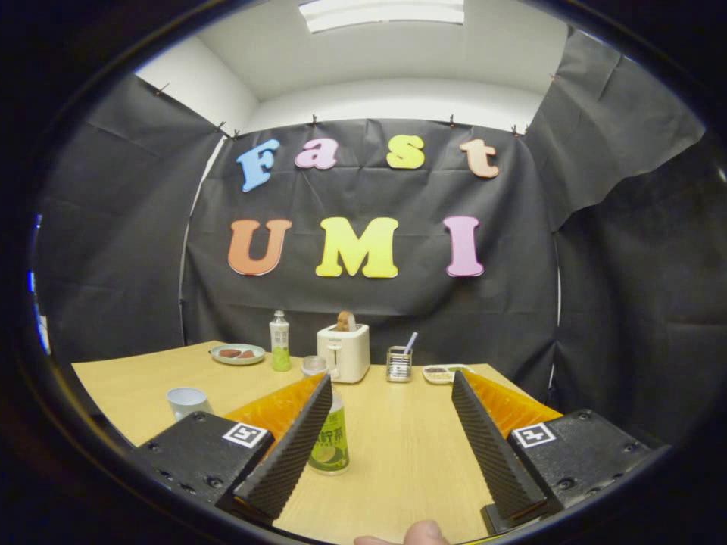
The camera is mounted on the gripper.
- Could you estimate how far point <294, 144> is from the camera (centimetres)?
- Roughly 117.4cm.
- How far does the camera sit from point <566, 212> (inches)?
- Roughly 28.2in.
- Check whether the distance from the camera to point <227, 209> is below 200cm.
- Yes.
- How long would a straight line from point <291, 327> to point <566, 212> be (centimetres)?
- Roughly 128.3cm.
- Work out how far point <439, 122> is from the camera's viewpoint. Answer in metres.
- Roughly 1.095m.
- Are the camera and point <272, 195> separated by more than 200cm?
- No.
